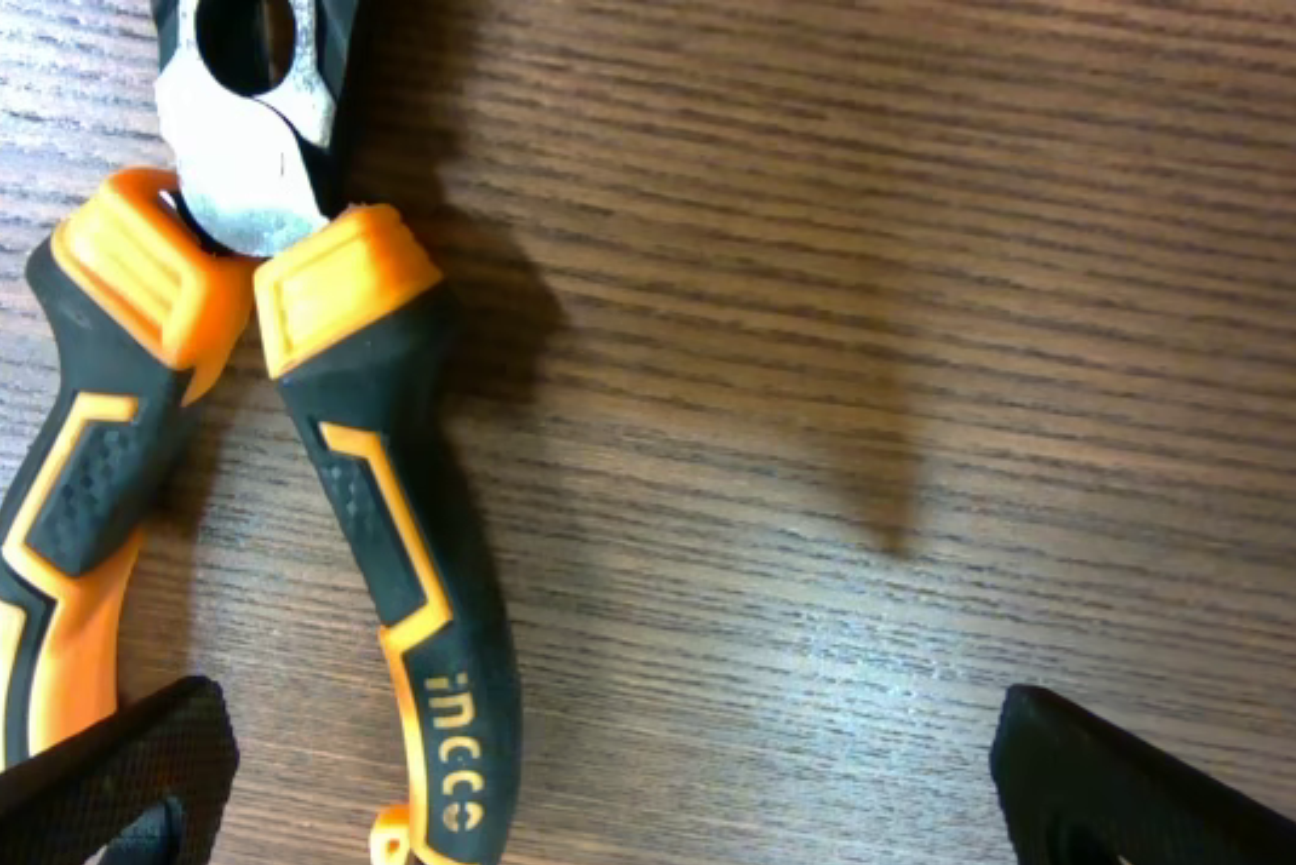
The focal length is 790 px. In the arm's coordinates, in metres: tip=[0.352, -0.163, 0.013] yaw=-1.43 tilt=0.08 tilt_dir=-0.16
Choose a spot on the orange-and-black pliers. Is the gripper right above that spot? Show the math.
Orange-and-black pliers: pixel (190, 238)
Going straight down, the gripper lands at: (611, 611)
Gap right in the image ≈ -0.046 m
Gap up in the image ≈ 0.056 m
Image right, in the arm's axes = (cos(yaw), sin(yaw)) = (cos(-1.43), sin(-1.43)) = (0.140, -0.990)
Image up, in the arm's axes = (-sin(yaw), cos(yaw)) = (0.990, 0.140)
Move = gap right × image right + gap up × image up = -0.046 × (0.140, -0.990) + 0.056 × (0.990, 0.140) = (0.049, 0.053) m
Goal = tip + move = (0.352, -0.163) + (0.049, 0.053) = (0.401, -0.110) m
Distance to move = √(0.049² + 0.053²) = 0.072 m
Lined up (within 0.02 m)? 0.072 ≥ 0.02, so no
